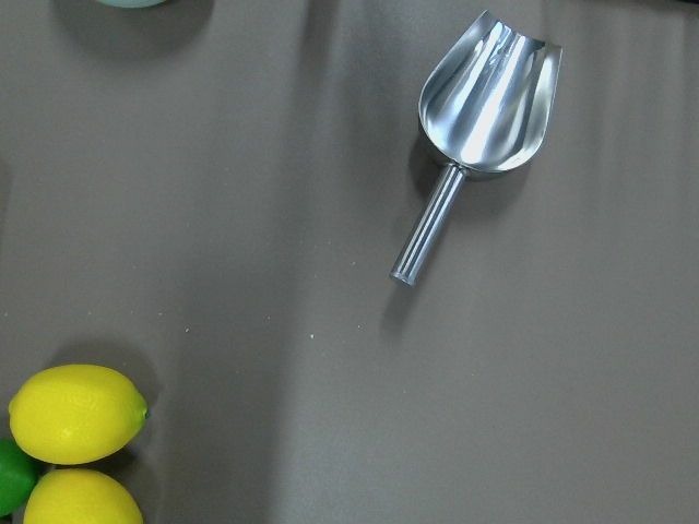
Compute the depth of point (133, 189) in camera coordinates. 0.41 m
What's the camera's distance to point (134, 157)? 0.41 m
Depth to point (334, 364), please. 0.40 m
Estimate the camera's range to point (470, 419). 0.39 m
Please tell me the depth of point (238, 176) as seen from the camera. 0.41 m
